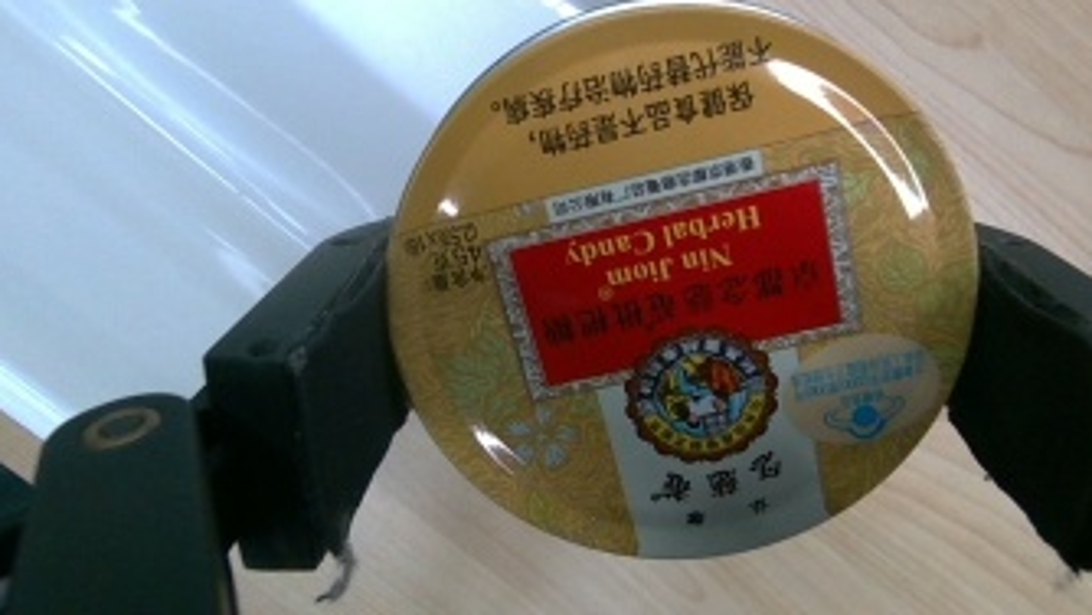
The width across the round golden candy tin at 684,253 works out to 6.5 centimeters.
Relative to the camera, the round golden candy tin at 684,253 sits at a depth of 7.6 centimeters.
